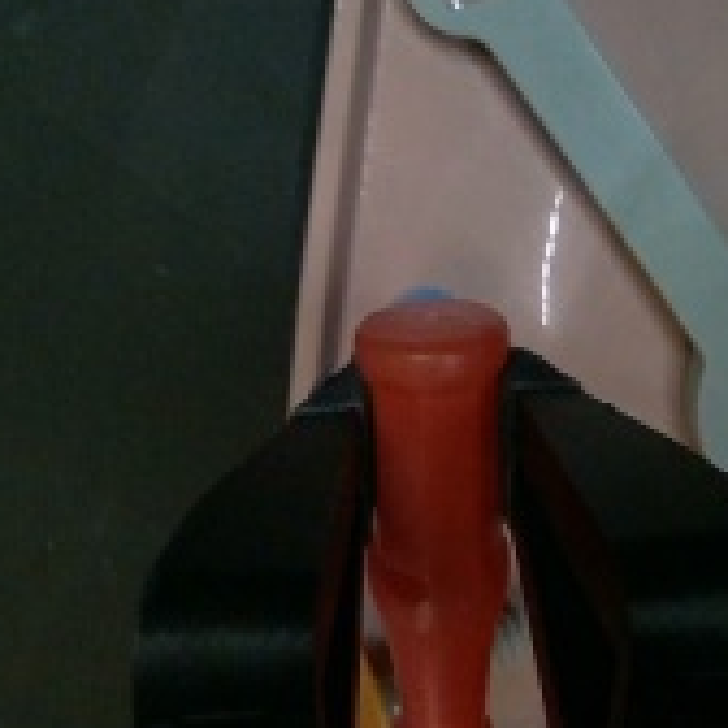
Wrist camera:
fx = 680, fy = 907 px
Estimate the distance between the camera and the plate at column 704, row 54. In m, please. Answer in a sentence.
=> I'd estimate 0.145 m.
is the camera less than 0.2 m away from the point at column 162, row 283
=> yes
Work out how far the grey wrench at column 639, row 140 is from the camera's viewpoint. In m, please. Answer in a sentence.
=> I'd estimate 0.140 m.
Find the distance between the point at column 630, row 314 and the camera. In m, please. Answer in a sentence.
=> The camera is 0.156 m from the point at column 630, row 314.
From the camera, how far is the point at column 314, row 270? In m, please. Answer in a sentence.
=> It's 0.143 m away.
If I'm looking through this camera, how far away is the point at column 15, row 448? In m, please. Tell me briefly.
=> Approximately 0.157 m.
